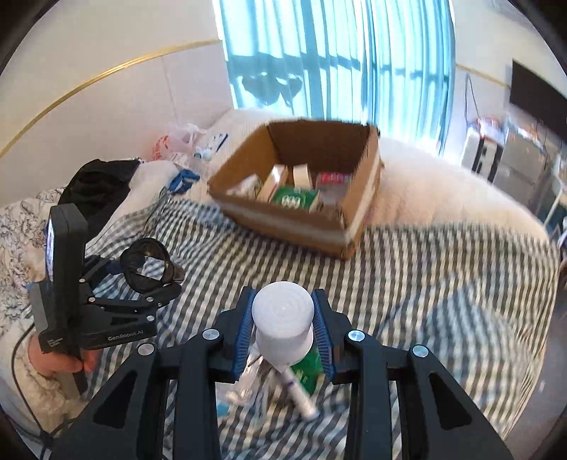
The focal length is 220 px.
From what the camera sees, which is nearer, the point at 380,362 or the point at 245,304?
the point at 380,362

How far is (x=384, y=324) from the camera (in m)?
0.28

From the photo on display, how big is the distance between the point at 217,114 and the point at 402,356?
3.659 feet

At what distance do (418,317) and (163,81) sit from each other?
43.01 inches

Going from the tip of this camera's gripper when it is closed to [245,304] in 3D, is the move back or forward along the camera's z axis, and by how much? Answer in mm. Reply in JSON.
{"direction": "back", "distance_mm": 29}

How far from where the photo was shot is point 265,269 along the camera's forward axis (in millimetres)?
383

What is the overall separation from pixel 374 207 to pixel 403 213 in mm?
60

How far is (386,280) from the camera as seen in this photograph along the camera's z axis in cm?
31.6

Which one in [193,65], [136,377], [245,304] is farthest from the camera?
[193,65]

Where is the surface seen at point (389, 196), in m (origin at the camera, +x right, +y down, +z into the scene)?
(0.212, -0.081, 0.390)

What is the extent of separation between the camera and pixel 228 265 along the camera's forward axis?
39.0 cm

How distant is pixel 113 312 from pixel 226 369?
0.381 ft

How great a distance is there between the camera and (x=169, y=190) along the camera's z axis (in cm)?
54.4

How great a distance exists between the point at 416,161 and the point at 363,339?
0.47 meters

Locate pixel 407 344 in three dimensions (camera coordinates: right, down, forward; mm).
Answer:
(164, 141, 225)

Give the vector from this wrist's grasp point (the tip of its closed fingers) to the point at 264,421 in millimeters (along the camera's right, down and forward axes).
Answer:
(-25, 214, 86)

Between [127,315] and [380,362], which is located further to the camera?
[127,315]

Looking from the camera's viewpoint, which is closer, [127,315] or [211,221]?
[127,315]

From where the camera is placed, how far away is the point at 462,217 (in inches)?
11.63

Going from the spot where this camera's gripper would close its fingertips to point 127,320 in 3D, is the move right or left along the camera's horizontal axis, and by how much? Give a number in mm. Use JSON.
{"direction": "left", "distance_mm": 116}

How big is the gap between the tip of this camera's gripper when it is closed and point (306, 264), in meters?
0.26

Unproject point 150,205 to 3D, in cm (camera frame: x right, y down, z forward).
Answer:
(-33.1, -7.9, 46.8)

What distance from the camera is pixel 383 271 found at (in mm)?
327

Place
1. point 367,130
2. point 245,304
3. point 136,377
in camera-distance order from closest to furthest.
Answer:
point 136,377 < point 245,304 < point 367,130

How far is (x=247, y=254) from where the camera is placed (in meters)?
0.41

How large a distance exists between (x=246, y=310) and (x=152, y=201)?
51.0 centimetres

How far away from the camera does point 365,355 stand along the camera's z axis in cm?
6.4
